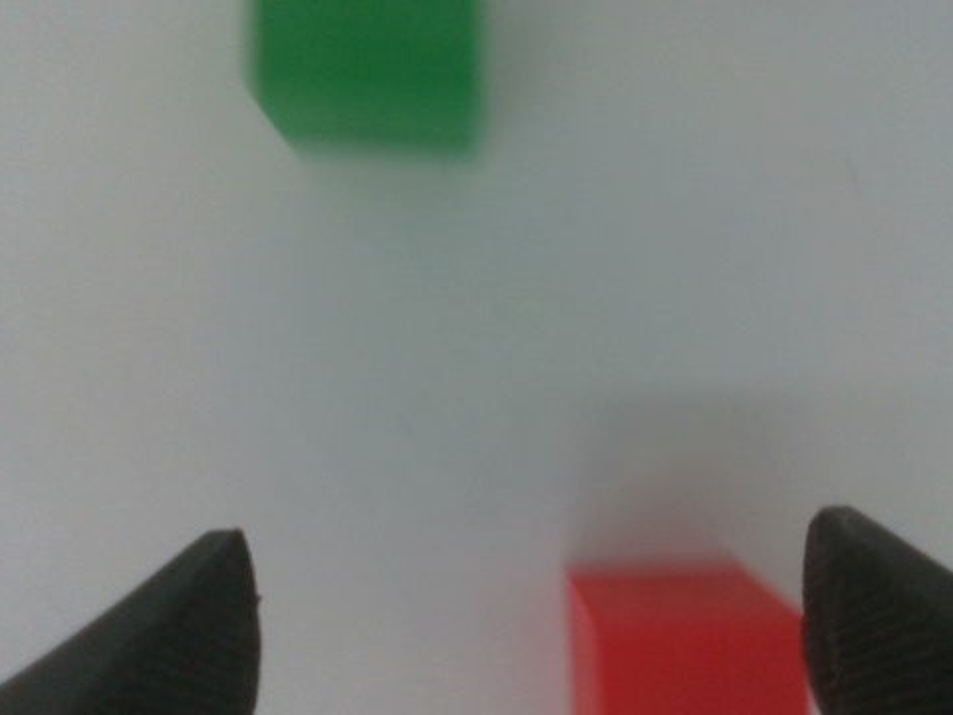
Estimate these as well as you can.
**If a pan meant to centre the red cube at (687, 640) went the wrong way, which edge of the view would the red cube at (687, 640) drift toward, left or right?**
right

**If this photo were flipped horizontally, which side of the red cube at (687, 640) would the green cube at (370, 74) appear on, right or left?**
right

